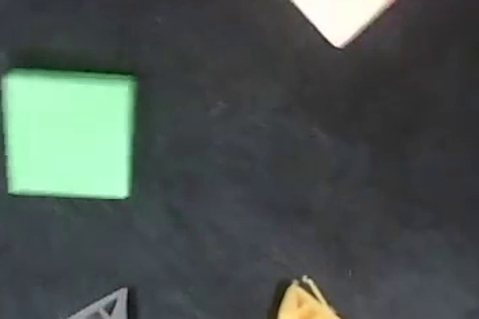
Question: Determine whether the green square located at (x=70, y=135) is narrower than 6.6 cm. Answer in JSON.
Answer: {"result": true}

